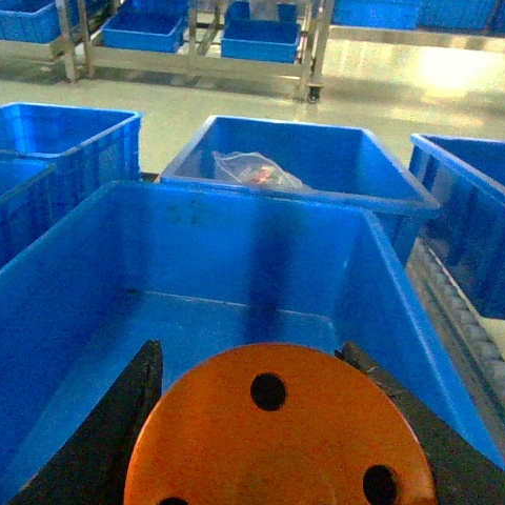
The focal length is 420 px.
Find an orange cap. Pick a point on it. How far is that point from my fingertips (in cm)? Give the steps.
Where the fingertips would meet: at (244, 357), depth ~ 10.1 cm
Orange cap: at (279, 431), depth ~ 6.1 cm
Forward = object depth - fingertip depth = 6.1 - 10.1 = -4.0 cm
Right of the fingertips ~ 0.2 cm
Down from the fingertips ~ 0.2 cm
Straight-line distance = sqrt(forward**2 + right**2 + down**2) = sqrt((-4.0)**2 + 0.2**2 + 0.2**2) = 4.0 cm
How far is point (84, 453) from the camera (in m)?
0.064
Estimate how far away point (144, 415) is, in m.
0.073
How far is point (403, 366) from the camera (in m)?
0.307
